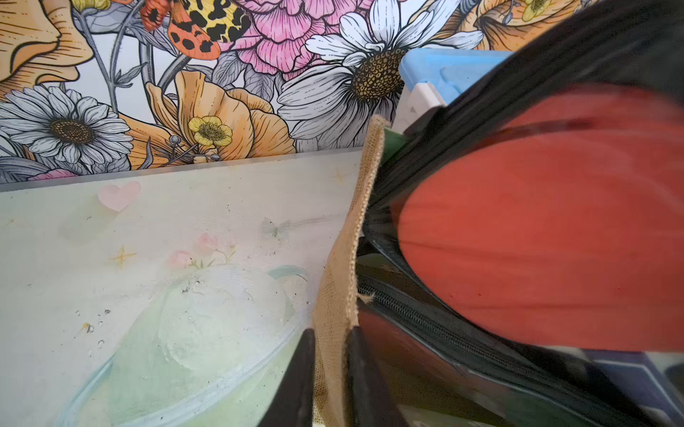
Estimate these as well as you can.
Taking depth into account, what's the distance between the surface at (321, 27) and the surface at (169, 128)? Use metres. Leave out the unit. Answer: 0.259
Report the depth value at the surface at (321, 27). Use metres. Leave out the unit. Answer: 0.314
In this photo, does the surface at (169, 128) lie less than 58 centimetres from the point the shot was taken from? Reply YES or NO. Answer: YES.
